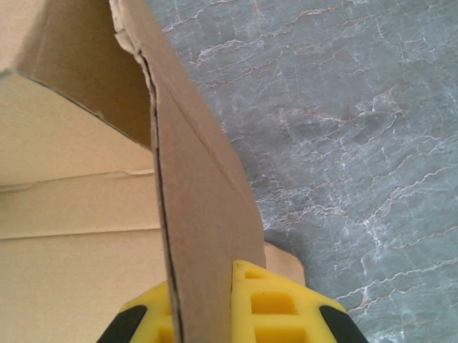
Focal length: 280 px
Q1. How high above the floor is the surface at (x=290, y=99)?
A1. 0.0 inches

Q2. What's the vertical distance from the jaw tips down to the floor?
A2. 4.5 inches

